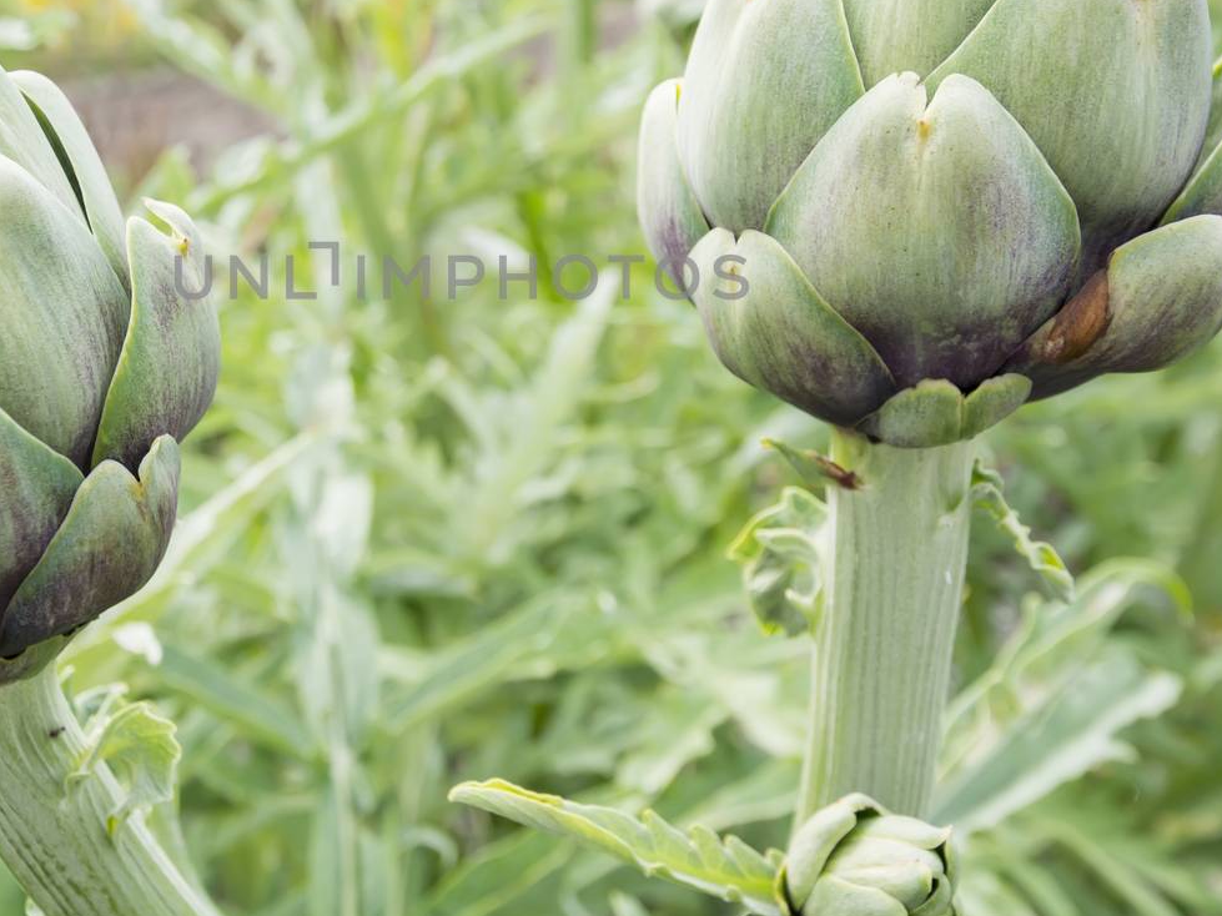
Taking depth into account, what's the distance between the artichoke at x=969, y=114 and the thick green stalk at x=885, y=623?
[A] 0.18 m
[B] 0.09 m
[B] 0.09 m
Estimate the distance between the camera and the artichoke at x=969, y=114.
[A] 0.40 m
[B] 0.16 m
[C] 0.25 m
[C] 0.25 m
please estimate depth for the thick green stalk at x=885, y=623
[A] 1.63 m
[B] 0.53 m
[C] 0.30 m
[D] 0.93 m
[C] 0.30 m
i need the depth for the serrated green leaf at x=639, y=840
[A] 0.16 m
[B] 0.29 m
[B] 0.29 m
camera to point x=1012, y=190 distance pls
[A] 0.43 m
[B] 0.26 m
[B] 0.26 m
